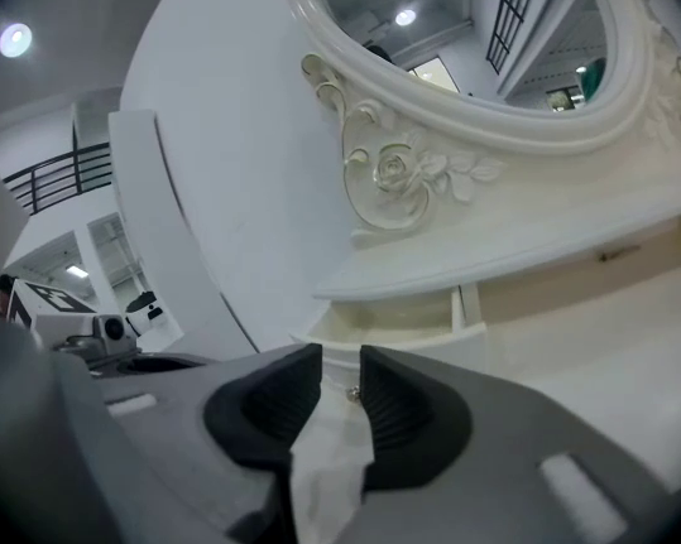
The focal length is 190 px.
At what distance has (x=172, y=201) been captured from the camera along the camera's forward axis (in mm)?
689

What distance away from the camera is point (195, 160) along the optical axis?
520 mm

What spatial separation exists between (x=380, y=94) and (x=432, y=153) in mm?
101

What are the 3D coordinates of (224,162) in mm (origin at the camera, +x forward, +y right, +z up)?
(443, -337, 309)

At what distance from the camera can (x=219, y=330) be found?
81.6 cm

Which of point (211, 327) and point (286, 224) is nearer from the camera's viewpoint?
point (286, 224)

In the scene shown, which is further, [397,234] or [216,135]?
[216,135]

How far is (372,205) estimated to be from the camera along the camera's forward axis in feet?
0.889

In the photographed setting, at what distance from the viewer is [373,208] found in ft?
0.894

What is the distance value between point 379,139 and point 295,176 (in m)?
0.202

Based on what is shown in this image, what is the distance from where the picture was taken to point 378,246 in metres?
0.299

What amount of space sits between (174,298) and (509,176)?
107.4cm

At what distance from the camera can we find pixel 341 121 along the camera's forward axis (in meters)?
0.227

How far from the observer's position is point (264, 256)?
1.731ft

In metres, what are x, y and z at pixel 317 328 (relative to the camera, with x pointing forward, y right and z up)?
(0.204, -0.025, -0.062)

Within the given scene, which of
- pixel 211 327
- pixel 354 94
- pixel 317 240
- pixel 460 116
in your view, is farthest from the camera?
pixel 211 327

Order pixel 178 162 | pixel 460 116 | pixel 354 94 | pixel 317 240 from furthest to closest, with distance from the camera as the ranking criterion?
1. pixel 178 162
2. pixel 317 240
3. pixel 354 94
4. pixel 460 116

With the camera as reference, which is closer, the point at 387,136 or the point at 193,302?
the point at 387,136

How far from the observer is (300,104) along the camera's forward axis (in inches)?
10.75

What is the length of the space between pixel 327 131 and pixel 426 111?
0.584 ft

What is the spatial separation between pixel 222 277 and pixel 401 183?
815mm

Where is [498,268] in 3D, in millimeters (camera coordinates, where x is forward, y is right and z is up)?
(115, 115, 0)

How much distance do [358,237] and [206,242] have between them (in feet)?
2.398
